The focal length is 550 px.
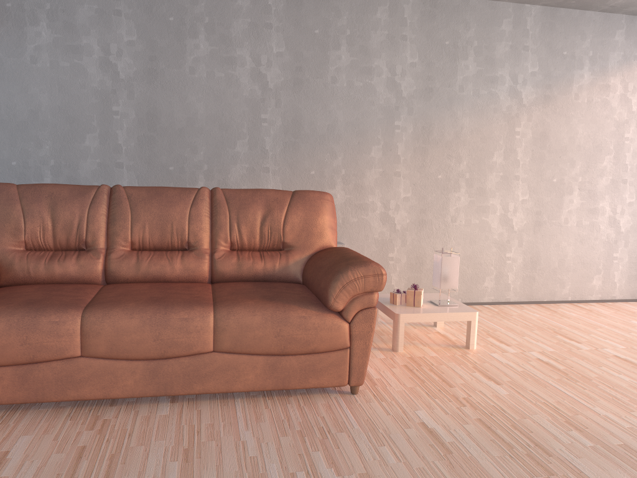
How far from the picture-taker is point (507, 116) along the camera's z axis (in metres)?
4.53

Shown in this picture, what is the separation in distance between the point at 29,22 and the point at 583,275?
4.79 m

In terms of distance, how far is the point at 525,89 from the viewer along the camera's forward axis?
4.54 meters

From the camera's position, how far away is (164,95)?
13.0 ft

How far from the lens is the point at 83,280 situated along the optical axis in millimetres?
2901

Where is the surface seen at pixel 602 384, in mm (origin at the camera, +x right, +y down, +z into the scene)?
(1502, 772, 2918)

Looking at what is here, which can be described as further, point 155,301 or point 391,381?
point 391,381

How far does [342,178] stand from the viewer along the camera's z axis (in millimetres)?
4307

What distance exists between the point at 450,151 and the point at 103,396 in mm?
3194

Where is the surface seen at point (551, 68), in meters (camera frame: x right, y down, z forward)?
(1.93, -1.41, 4.56)

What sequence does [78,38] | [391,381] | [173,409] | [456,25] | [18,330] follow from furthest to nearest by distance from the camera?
1. [456,25]
2. [78,38]
3. [391,381]
4. [173,409]
5. [18,330]

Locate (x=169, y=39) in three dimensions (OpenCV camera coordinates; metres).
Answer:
(-1.06, -1.42, 3.92)

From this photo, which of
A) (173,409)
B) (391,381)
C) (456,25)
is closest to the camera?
(173,409)

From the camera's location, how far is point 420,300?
3.50 m

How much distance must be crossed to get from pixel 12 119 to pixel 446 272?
3.10 meters

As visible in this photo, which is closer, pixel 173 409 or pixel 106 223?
pixel 173 409

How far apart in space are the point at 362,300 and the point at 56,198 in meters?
1.75

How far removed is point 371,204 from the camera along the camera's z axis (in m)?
4.38

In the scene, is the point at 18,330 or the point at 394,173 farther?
the point at 394,173

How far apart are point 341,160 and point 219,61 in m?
1.16

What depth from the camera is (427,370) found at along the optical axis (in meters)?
3.05

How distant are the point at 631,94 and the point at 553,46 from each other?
856mm

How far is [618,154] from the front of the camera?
4.79 metres
